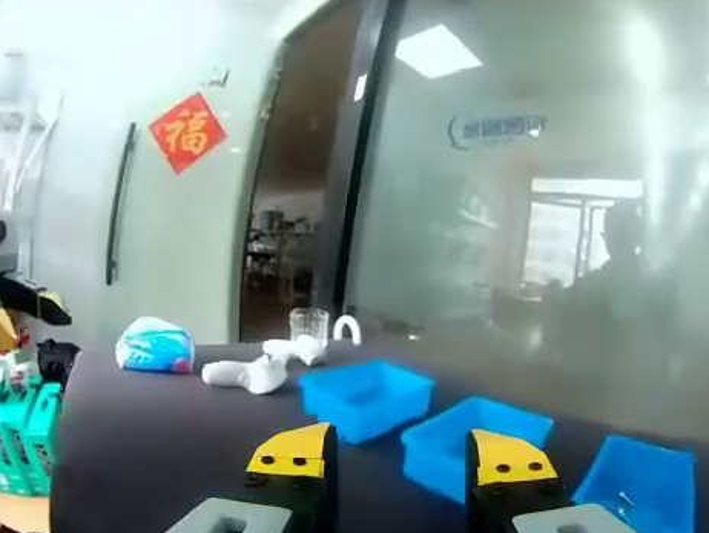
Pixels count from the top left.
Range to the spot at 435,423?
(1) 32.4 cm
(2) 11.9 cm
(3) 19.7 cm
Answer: 1
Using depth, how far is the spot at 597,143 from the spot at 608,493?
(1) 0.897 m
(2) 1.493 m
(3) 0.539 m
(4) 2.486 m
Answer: 3
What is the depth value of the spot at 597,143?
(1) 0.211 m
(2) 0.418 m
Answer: 2
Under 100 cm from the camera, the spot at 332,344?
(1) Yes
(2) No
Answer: 1
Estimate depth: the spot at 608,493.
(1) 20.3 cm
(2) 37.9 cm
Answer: 1
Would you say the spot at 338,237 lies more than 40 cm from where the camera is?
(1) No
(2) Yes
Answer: 2
